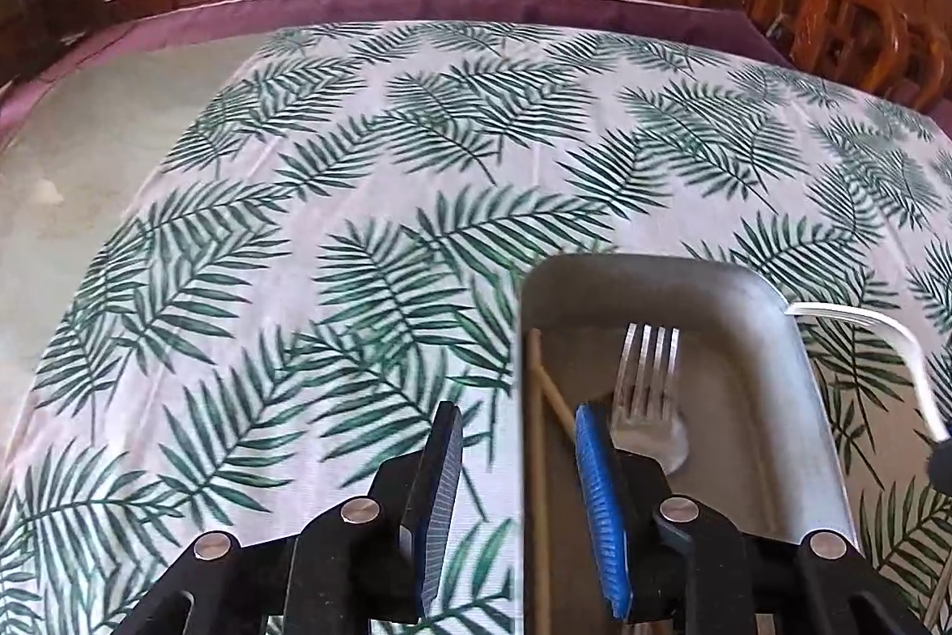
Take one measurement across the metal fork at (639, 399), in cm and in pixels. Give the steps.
Real size ≈ 2.8 cm
Edge pixels: (612, 402), (676, 397)
Size in the image = √((676 − 612)² + (402 − 397)²) = 64 px
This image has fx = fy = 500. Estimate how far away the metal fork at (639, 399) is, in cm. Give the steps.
Distance from the camera = focal length × real size ÷ size in the image = 500 × 2.8 ÷ 64 = 21.9 cm
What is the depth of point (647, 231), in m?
0.303
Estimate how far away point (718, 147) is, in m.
0.381
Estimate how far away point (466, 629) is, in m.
0.156
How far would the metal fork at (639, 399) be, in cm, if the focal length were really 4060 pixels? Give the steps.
Distance from the camera = focal length × real size ÷ size in the image = 4060 × 2.8 ÷ 64 = 177.6 cm
